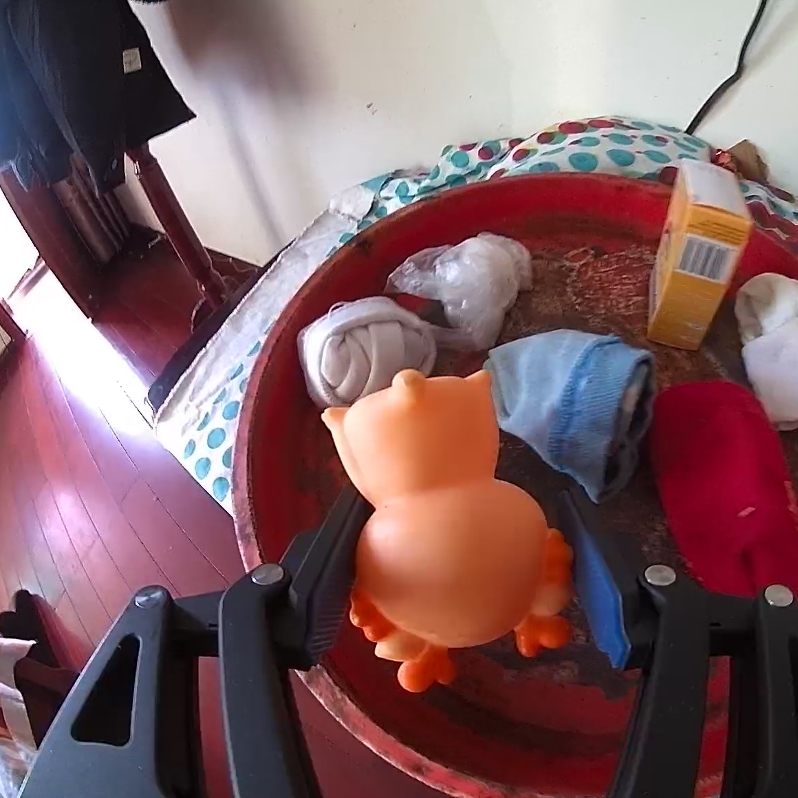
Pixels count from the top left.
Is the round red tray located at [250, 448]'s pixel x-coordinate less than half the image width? yes
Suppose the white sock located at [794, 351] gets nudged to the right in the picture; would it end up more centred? no
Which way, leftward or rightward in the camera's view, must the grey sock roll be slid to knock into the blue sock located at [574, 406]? rightward
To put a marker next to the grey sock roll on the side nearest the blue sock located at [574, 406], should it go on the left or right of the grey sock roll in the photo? right
